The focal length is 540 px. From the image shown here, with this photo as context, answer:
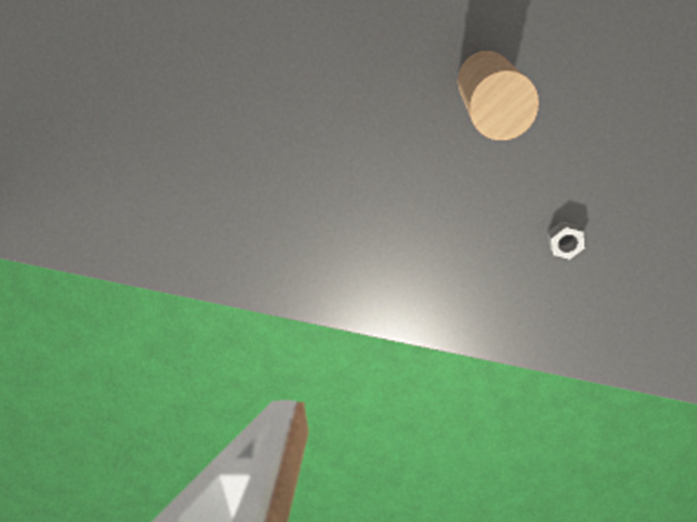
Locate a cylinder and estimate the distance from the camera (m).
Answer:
[497,95], 0.226 m

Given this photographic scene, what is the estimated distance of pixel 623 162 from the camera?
0.297 m

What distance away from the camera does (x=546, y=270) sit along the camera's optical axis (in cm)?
33.5

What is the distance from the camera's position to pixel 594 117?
287mm

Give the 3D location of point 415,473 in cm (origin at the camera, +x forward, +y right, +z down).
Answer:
(177.1, 23.0, 70.8)

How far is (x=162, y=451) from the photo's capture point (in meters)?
1.815

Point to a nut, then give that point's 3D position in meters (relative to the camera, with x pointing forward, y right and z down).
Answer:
[568,248], at (0.321, 0.138, -0.008)

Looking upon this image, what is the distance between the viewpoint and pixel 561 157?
300mm

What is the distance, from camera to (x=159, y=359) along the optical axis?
1.627 metres

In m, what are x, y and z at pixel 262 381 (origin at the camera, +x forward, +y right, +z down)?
(1.633, -0.245, 0.356)

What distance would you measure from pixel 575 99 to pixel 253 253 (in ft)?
0.701

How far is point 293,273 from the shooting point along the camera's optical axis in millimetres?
355

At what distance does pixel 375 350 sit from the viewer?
5.055ft

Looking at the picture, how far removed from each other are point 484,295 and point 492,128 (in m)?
0.145

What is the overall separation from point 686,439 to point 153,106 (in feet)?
6.126

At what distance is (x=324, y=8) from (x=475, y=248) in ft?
0.532
